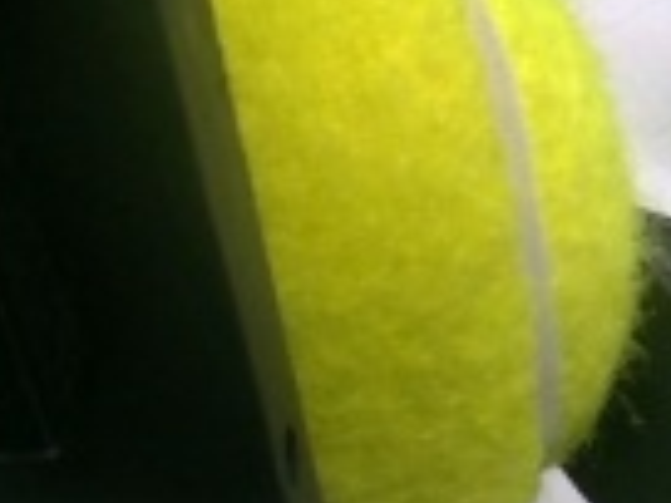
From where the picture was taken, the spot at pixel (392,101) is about 0.05 m away.
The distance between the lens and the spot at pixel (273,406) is 0.05 m.
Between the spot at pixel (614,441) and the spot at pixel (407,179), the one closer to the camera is the spot at pixel (407,179).
